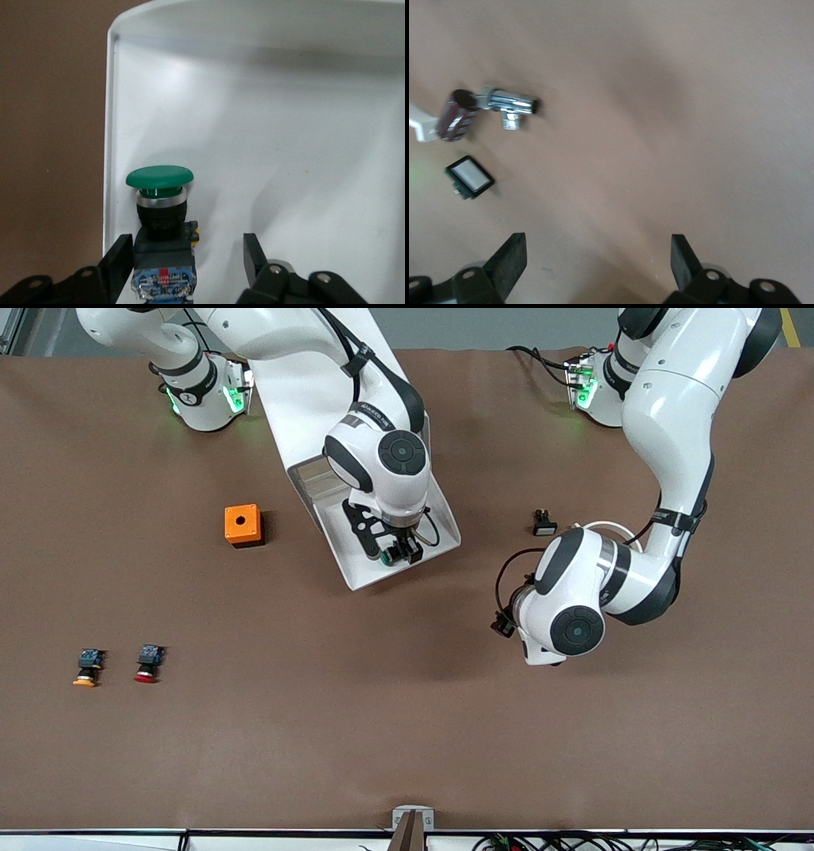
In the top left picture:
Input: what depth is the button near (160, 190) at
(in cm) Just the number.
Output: 13.7
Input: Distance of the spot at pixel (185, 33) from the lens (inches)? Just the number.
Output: 6.0
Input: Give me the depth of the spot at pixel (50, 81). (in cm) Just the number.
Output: 23.1
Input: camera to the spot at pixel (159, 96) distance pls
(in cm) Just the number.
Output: 16.0
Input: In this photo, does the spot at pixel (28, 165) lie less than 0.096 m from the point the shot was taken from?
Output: no
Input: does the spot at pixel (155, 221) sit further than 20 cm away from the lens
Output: no
